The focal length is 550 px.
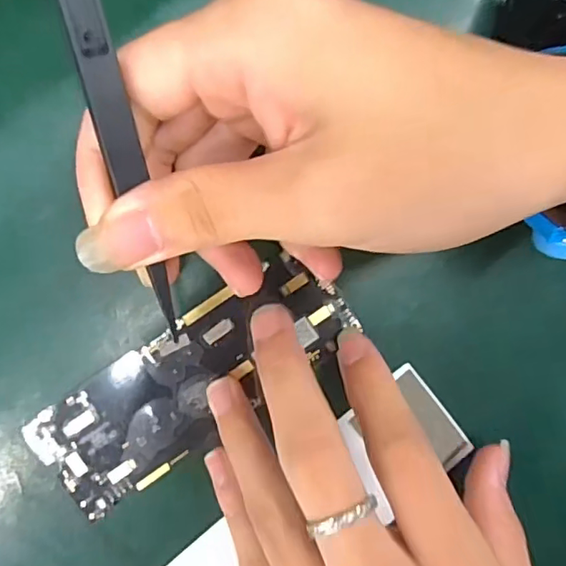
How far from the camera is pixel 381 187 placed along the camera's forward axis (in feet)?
0.433

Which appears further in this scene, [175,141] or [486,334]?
[486,334]

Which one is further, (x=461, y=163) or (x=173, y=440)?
(x=173, y=440)

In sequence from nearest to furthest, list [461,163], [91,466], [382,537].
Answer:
1. [461,163]
2. [382,537]
3. [91,466]

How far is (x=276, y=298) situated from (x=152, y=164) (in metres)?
0.072

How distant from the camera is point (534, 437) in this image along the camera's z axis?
23.5 cm

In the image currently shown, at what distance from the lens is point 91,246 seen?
143 millimetres

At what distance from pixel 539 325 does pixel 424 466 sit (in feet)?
0.303

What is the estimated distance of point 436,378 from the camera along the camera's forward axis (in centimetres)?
22.3

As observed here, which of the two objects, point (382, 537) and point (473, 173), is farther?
point (382, 537)

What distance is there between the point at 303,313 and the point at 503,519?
102 mm

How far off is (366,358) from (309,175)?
0.084 m

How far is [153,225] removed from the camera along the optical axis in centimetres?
14.7

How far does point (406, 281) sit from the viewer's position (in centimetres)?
21.8

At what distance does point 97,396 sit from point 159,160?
93 mm

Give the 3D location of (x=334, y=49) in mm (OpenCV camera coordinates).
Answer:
(12, -55, 128)

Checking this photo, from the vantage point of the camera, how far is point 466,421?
0.227 m

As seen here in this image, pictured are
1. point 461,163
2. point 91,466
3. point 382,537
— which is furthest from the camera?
point 91,466

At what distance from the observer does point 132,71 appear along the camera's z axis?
14.1 cm

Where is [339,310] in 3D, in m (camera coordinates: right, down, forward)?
(0.022, 0.011, 0.215)

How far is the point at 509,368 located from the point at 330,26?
0.162 m

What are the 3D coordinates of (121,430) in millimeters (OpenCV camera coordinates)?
(-61, 55, 207)

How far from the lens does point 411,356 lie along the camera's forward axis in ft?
0.725
